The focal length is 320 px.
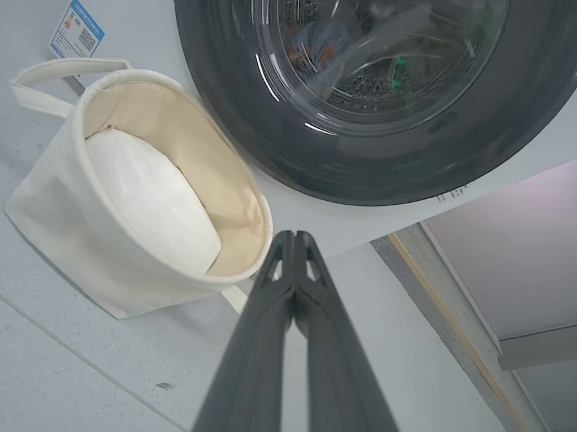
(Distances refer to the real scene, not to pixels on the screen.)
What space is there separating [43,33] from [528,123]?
2.579 feet

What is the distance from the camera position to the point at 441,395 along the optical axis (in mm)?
1290

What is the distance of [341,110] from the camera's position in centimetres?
44.9

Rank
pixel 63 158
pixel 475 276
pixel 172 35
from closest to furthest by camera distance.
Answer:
pixel 63 158 < pixel 172 35 < pixel 475 276

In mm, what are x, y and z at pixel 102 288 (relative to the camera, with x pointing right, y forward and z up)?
(-240, 420, -95)

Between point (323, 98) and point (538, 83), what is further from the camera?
point (323, 98)

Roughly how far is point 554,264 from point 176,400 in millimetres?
1776

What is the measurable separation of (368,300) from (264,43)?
0.94 meters

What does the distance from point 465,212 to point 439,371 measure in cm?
72.9

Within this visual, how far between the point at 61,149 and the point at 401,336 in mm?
1251

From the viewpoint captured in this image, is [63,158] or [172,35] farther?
[172,35]

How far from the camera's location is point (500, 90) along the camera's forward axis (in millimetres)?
335

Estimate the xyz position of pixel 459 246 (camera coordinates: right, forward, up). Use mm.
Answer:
(879, 1562, -157)

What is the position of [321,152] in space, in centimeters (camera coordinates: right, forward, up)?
(4.9, 45.2, 9.2)

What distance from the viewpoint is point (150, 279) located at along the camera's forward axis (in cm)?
37.8

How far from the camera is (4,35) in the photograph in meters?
0.51

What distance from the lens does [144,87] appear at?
1.431 feet

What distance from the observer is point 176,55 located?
458 mm

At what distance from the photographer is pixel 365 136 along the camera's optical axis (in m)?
0.43

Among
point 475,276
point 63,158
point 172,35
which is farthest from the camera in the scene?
point 475,276

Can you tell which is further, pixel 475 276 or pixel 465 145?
pixel 475 276

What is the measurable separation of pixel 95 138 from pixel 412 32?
44.3 cm

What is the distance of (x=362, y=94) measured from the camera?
1.432 ft
